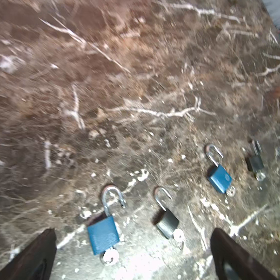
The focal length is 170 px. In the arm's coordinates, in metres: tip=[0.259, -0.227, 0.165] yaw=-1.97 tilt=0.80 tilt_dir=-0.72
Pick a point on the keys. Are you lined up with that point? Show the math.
Keys: at (111, 255)
Where the gripper would land, going straight down: (96, 211)
Offset right in the picture ≈ 0.022 m
Offset up in the picture ≈ -0.052 m
Picture right, in the arm's axes = (cos(yaw), sin(yaw)) = (cos(-1.97), sin(-1.97)) = (-0.389, -0.921)
Picture up, in the arm's axes = (-sin(yaw), cos(yaw)) = (0.921, -0.389)
Move = offset right × picture right + offset up × picture up = 0.022 × (-0.389, -0.921) + (-0.052) × (0.921, -0.389) = (-0.056, 0.000) m
New position = tip + move = (0.259, -0.227) + (-0.056, 0.000) = (0.203, -0.227) m
Length of the move = √((-0.056)² + 0.000²) = 0.056 m
Lined up (within 0.02 m)? 0.056 ≥ 0.02, so no
